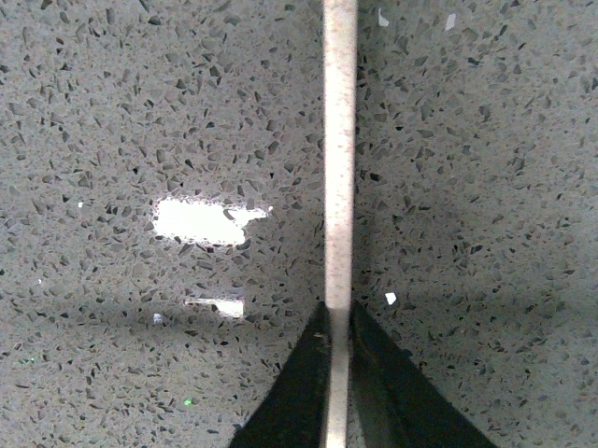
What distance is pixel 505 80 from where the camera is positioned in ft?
0.290

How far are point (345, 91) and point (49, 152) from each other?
0.251ft

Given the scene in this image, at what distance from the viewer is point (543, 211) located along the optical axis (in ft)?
0.315

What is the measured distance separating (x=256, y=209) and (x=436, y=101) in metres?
0.052

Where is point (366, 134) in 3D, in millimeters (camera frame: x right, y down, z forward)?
(17, -23, 92)

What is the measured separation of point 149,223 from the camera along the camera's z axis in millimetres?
99

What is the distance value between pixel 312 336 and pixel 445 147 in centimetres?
5.6

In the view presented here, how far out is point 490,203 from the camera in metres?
0.096

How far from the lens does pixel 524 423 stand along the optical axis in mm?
112

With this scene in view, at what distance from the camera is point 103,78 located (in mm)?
91

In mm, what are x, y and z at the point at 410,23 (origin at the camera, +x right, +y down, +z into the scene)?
(26, -48, 86)

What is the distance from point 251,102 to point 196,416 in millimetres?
94

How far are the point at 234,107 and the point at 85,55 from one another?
0.038 meters

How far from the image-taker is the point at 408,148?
93 mm

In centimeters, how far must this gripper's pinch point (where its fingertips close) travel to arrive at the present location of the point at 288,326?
1.3

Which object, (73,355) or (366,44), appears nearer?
(366,44)

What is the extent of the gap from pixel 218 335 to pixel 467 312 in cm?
7.1

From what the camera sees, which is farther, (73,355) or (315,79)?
(73,355)

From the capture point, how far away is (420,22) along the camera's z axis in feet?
0.282

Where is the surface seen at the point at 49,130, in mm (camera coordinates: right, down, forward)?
(-64, -25, 94)

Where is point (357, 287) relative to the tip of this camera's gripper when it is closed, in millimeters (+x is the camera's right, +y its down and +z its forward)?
(8, -6, 2)

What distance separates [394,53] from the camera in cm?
8.8

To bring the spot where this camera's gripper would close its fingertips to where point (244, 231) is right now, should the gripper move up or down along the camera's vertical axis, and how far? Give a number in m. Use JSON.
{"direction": "up", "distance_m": 0.022}

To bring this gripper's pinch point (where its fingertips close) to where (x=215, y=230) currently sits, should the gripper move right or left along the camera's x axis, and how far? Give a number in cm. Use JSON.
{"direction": "left", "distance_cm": 3.0}
